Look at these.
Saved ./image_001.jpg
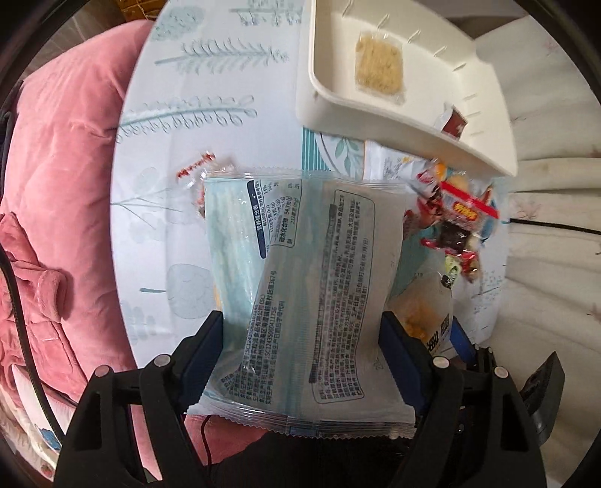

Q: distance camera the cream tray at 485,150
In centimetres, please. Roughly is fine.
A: 25 cm
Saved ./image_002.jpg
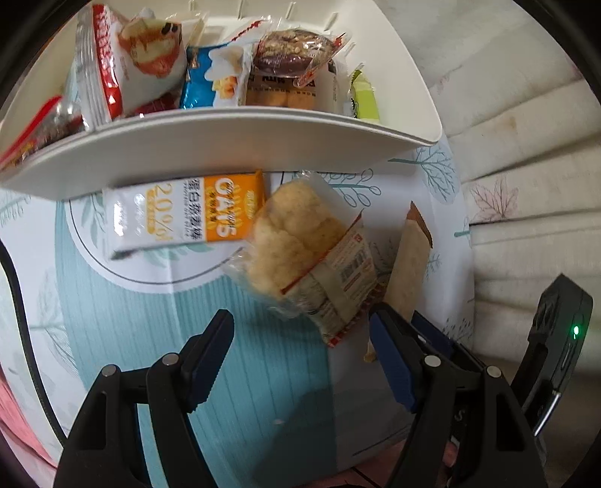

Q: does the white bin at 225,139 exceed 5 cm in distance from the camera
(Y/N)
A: Y
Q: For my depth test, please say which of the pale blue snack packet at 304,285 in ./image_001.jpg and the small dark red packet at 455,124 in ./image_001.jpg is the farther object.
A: the small dark red packet
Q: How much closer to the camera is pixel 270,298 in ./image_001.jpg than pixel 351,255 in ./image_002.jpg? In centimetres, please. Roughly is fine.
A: 5 cm
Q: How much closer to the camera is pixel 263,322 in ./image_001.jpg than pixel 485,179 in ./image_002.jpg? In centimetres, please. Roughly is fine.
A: 11 cm
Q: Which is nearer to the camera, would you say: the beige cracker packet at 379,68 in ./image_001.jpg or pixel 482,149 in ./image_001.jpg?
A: the beige cracker packet at 379,68 in ./image_001.jpg
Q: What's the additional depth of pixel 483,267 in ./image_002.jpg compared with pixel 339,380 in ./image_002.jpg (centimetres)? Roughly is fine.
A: 5 cm
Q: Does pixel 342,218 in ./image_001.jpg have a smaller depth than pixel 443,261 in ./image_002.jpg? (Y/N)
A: Y
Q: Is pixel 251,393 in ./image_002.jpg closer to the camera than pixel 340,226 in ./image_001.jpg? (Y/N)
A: N
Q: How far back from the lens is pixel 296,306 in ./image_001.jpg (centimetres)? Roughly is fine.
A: 9 cm
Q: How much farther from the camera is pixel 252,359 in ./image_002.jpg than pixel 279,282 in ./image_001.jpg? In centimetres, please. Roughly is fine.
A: 7 cm
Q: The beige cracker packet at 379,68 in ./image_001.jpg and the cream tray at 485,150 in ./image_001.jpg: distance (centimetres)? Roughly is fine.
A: 21 cm
